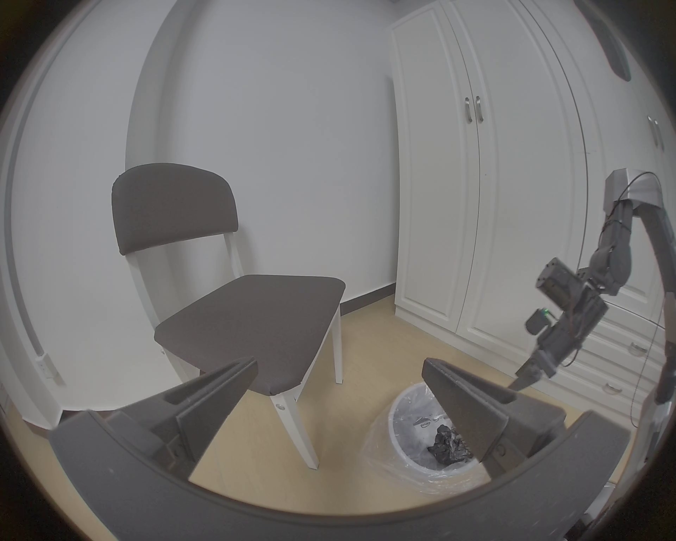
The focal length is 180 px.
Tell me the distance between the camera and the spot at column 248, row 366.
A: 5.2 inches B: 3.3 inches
B: 3.3 inches

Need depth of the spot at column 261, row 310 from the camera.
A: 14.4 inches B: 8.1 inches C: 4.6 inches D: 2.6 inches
A: 14.4 inches

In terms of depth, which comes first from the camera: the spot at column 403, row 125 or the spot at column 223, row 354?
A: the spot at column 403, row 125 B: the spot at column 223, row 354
B: the spot at column 223, row 354

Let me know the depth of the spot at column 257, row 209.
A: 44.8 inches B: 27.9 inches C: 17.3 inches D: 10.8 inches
B: 27.9 inches

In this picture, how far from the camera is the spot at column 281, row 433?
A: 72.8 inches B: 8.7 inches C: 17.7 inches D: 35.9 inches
C: 17.7 inches

